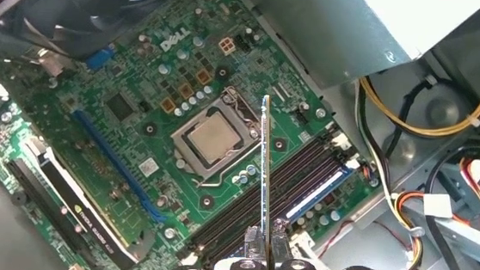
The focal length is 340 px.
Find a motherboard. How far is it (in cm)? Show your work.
Location: (124, 150)
Edges: (20, 205), (306, 82)
Span in the image = sqrt((306 - 20)**2 + (205 - 82)**2) = 311 px
Real span ~ 25.0 cm
Distance = focal length * real span / span in the image = 340 * 25.0 / 311 = 27.3 cm
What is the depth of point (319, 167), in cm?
27.2
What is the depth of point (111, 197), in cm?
22.4
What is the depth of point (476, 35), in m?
0.238
